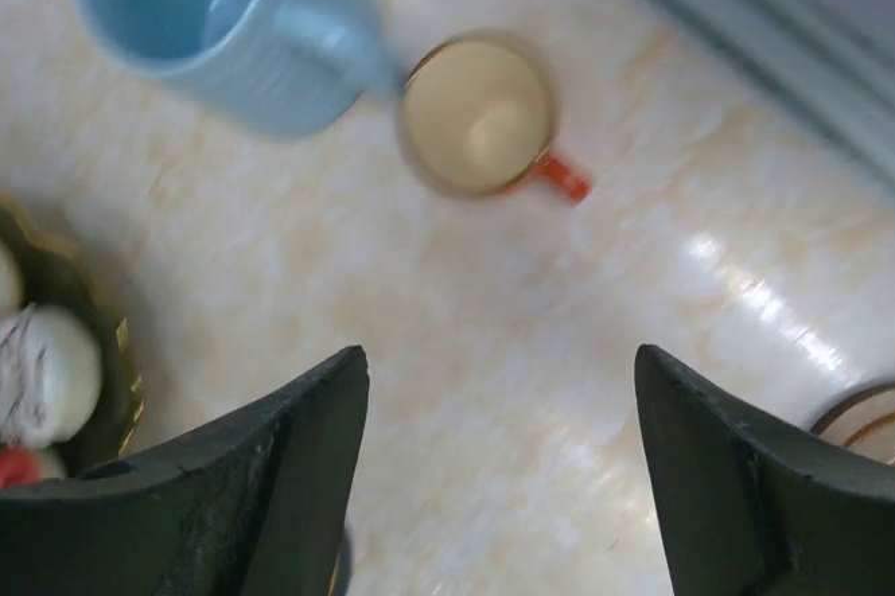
**Question:** Which way should I push the light-blue cup at (x=245, y=24) to get it farther from the orange cup at (x=479, y=108): right or left, from the camera's view?
(A) left (B) right
**Answer:** (A)

**Question:** To widen the gap between the orange cup at (x=479, y=108) and the light-blue cup at (x=245, y=24), which way in the picture should the orange cup at (x=479, y=108) be slid, left or right?
(A) left (B) right
**Answer:** (B)

